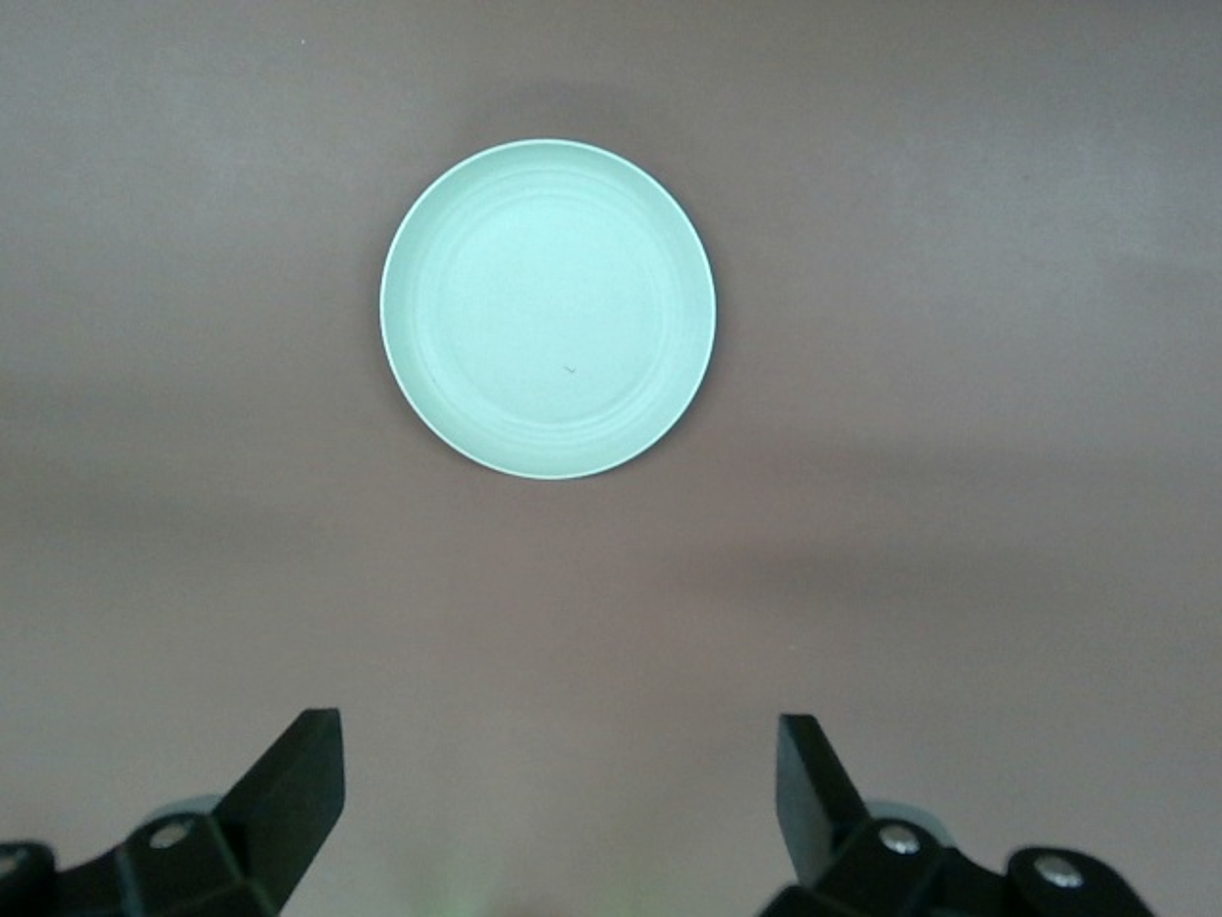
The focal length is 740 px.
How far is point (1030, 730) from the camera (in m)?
0.613
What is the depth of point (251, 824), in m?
0.113
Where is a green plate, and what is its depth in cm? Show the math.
Position in the image: (547, 306)
Edges: (548, 140), (548, 478)
Span in pixels = 478 − 140 = 338 px
True span ≈ 22.7 cm
Distance from the camera = focal length × true span / span in pixels = 740 × 22.7 / 338 = 49.7 cm
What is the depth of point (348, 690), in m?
0.592
